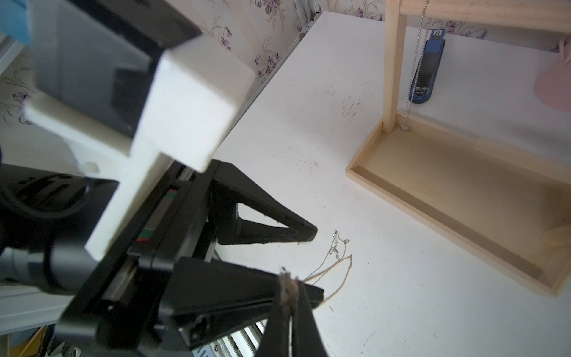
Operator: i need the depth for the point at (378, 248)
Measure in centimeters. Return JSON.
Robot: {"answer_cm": 35.9}
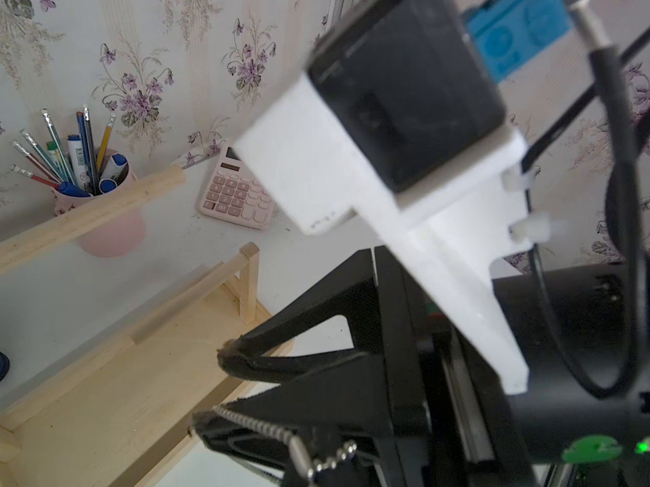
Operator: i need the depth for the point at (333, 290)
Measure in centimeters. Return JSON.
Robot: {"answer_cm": 13.5}
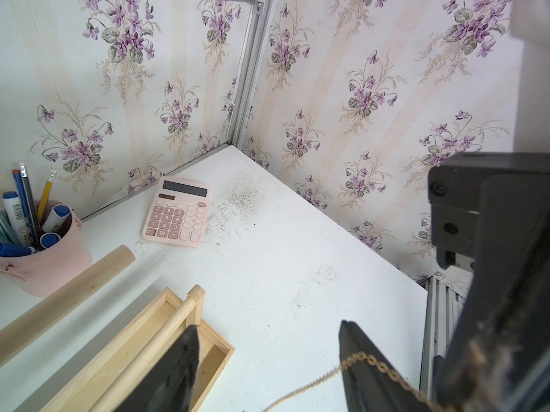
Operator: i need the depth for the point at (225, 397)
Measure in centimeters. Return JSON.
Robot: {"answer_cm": 35.8}
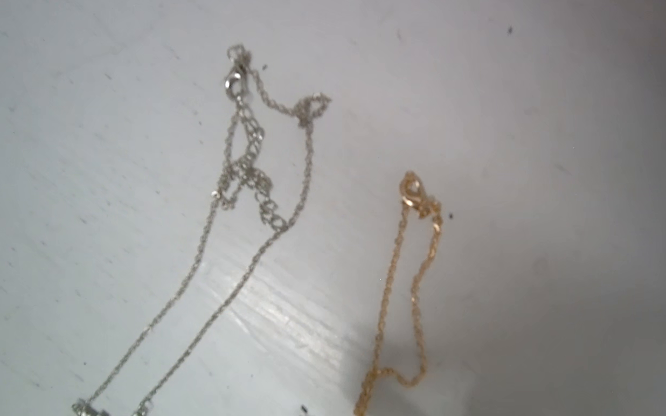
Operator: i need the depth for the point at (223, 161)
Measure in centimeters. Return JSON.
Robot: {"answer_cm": 11.9}
